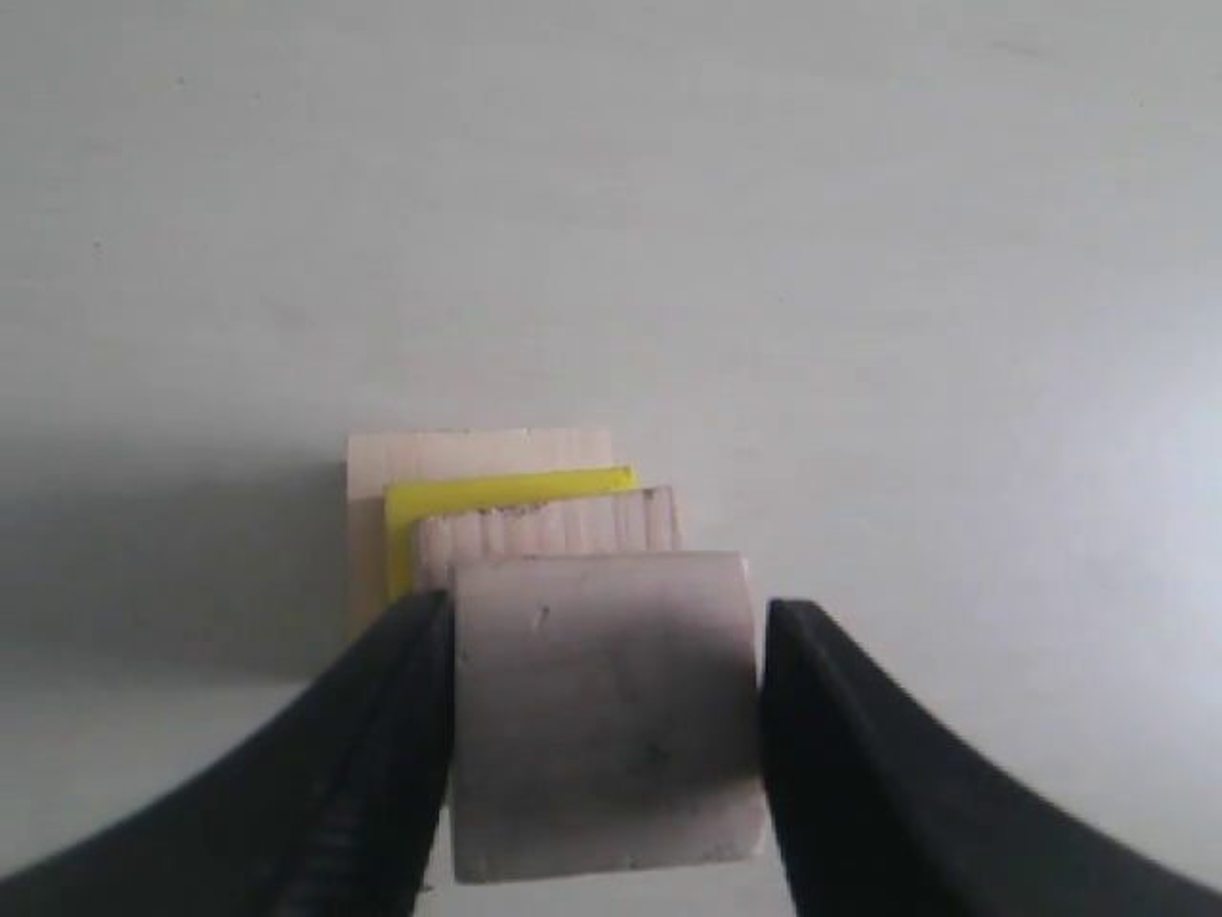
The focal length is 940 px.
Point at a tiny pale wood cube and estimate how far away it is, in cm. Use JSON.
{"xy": [631, 679], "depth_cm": 9.3}
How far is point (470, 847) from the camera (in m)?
0.065
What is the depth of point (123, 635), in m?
0.324
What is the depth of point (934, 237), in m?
0.429
